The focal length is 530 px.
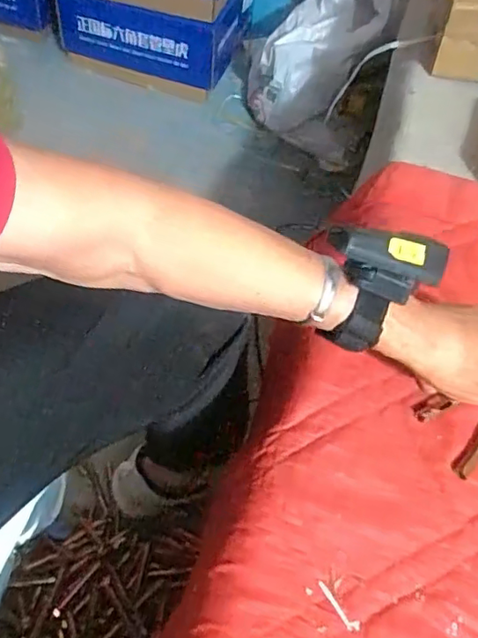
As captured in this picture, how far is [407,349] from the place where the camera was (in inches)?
14.72

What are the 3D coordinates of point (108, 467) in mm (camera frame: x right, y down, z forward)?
(-192, 202, 799)

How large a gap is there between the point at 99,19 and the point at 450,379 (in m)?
1.08

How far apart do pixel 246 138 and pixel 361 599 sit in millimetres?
994

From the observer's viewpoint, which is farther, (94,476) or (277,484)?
(94,476)

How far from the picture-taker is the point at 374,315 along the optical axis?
1.188 feet

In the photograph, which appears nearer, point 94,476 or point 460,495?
point 460,495

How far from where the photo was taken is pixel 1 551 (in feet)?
1.64

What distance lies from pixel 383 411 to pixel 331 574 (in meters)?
0.12

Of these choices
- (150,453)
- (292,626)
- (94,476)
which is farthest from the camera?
(94,476)

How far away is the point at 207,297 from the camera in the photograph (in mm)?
353

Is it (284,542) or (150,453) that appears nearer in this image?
(284,542)

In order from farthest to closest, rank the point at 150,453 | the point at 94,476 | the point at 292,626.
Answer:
the point at 94,476 > the point at 150,453 > the point at 292,626

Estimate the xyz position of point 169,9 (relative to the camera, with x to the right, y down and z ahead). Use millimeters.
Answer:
(-146, -655, 1012)

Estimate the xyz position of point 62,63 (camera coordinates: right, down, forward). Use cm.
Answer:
(-45.5, -65.4, 122.4)

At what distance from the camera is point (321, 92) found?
1.06 metres

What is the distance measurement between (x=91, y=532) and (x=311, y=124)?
0.87 metres

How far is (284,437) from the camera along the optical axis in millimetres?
437

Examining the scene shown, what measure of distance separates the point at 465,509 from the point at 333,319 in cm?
17.6

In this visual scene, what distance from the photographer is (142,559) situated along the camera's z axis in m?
0.74

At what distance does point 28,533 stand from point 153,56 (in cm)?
98.3

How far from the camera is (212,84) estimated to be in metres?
1.14

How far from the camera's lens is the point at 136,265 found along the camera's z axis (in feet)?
1.07
